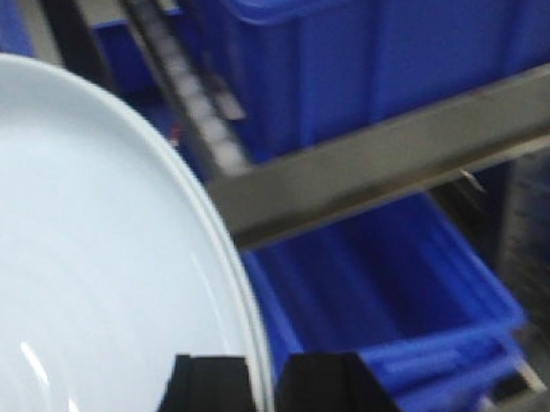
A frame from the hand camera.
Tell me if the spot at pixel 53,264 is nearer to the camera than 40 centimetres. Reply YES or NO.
YES
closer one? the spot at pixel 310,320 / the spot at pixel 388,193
the spot at pixel 388,193
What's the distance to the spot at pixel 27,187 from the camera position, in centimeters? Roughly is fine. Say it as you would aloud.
sixteen centimetres
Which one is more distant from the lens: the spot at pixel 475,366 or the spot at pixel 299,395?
the spot at pixel 475,366
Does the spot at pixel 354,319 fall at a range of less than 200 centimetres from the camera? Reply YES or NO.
YES
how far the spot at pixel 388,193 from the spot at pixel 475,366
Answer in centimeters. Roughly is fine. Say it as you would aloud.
thirty-seven centimetres
